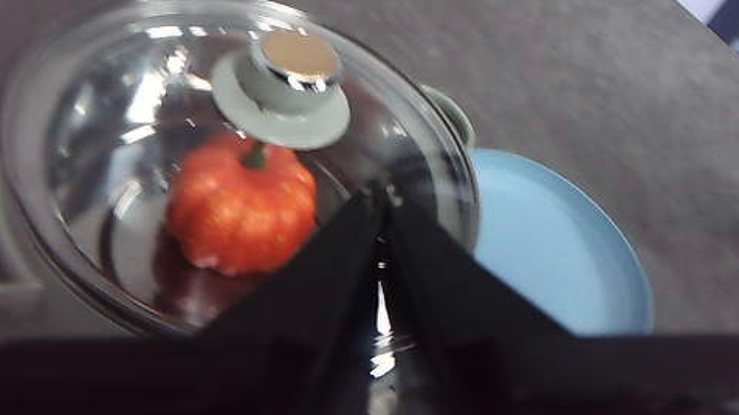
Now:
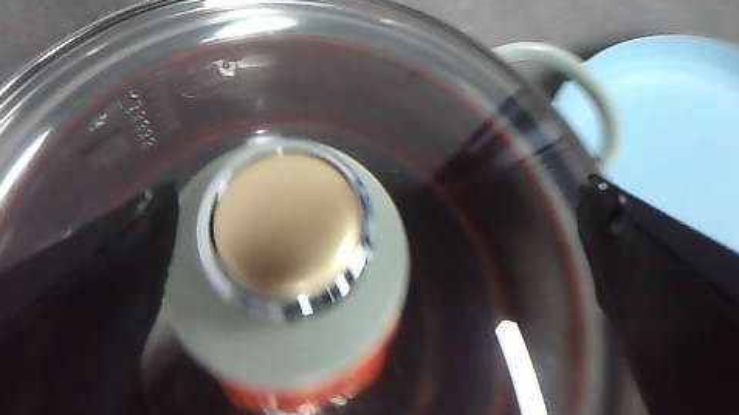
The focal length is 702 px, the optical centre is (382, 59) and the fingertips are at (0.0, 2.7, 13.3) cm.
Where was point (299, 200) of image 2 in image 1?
[302, 49]
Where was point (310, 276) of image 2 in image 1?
[302, 74]
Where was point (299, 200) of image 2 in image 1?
[302, 49]
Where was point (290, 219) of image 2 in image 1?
[297, 53]
